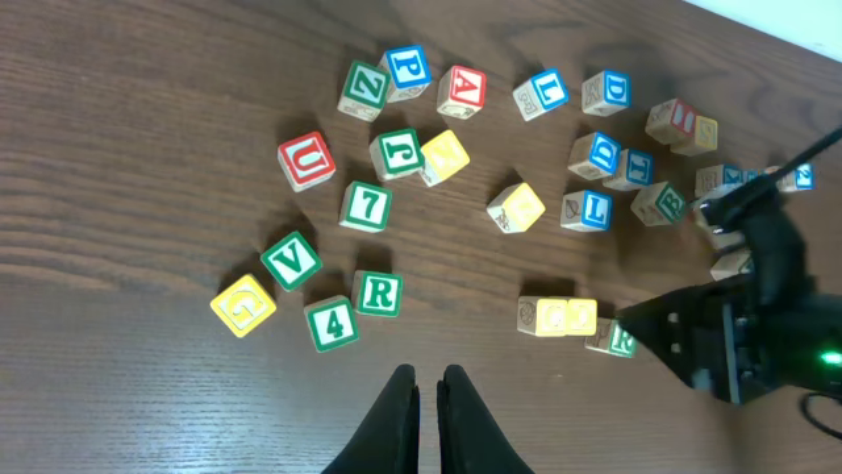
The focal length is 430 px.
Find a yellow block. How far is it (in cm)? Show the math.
Pixel: (524, 208)
Edge pixels: (512, 195), (536, 219)
Span in pixels = √((536 - 512)² + (219 - 195)²) = 34 px
Real span ≈ 2.9 cm
Distance = focal length × real span / span in pixels = 430 × 2.9 / 34 = 36.7 cm
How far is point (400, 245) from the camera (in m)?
0.343
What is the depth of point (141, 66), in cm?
28.9
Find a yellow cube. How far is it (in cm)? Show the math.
Pixel: (445, 157)
Edge pixels: (421, 171), (460, 145)
Span in pixels = √((460 - 421)² + (171 - 145)²) = 47 px
Real span ≈ 3.6 cm
Distance = focal length × real span / span in pixels = 430 × 3.6 / 47 = 32.9 cm
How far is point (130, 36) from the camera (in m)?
0.288
